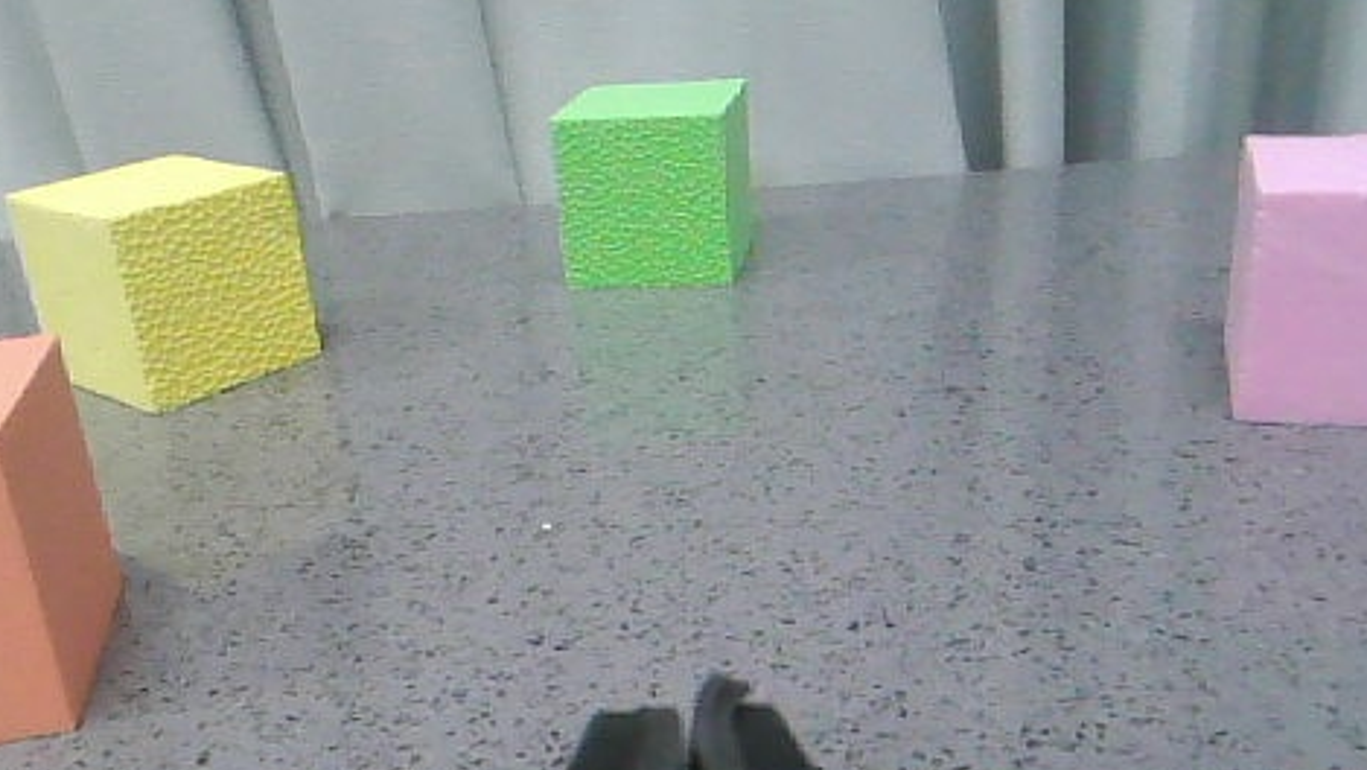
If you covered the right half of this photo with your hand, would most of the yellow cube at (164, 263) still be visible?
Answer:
yes
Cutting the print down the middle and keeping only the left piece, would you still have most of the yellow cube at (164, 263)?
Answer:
yes
